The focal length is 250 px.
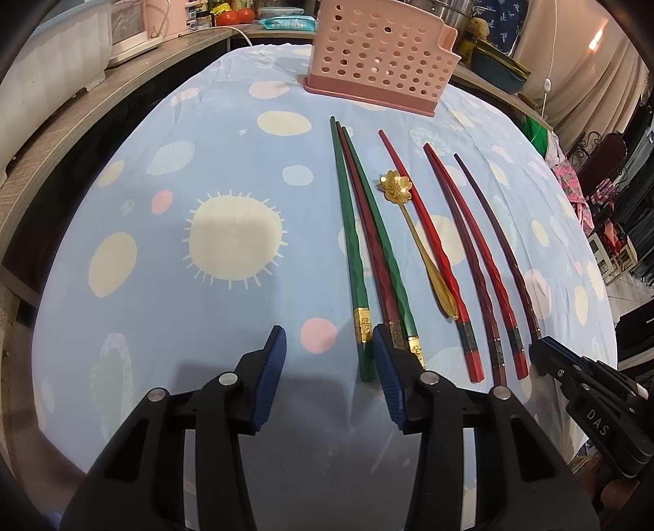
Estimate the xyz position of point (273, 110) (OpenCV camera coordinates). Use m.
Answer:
(-0.056, -0.159, 0.220)

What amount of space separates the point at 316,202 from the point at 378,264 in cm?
6.0

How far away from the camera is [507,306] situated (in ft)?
0.49

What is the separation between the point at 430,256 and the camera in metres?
0.16

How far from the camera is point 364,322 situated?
0.434 feet

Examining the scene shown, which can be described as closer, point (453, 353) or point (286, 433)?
point (286, 433)

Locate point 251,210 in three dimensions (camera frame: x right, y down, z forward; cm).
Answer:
(-5.0, -3.6, 15.7)

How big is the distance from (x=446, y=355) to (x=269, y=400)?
0.343 feet

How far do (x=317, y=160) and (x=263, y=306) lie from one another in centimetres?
12.6

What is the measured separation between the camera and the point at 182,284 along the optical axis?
12.6 centimetres

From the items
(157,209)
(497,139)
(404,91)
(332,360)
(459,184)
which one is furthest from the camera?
(497,139)

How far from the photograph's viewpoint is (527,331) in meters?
0.15

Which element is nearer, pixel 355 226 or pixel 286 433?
pixel 286 433

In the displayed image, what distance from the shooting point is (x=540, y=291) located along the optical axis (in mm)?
168

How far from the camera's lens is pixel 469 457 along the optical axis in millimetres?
99

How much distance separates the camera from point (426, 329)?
0.450 ft

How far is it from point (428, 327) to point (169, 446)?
14.0 cm

